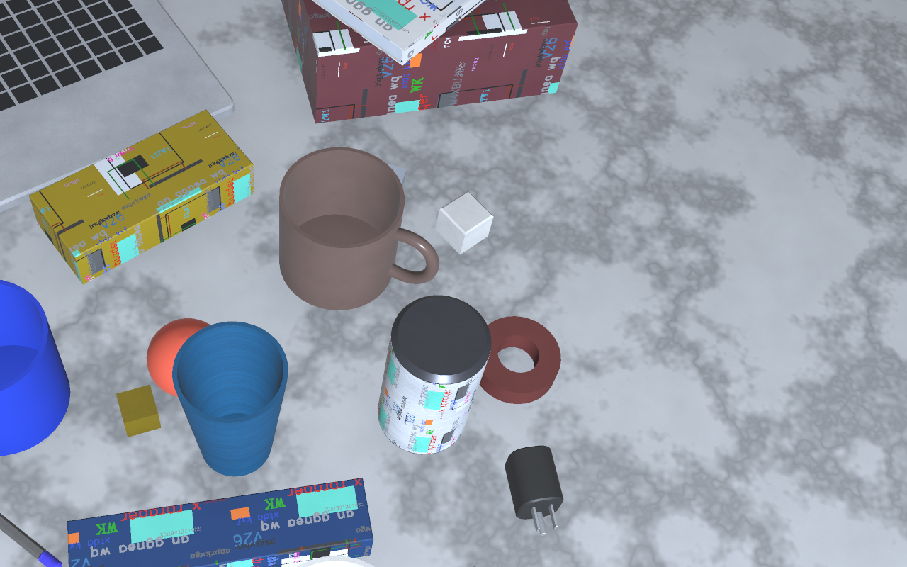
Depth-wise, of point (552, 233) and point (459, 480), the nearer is point (459, 480).
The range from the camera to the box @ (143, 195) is 83 centimetres.
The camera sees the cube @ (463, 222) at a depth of 87 centimetres.
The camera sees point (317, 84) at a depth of 90 centimetres.
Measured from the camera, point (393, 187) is 82 centimetres away.
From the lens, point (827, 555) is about 80 centimetres away.
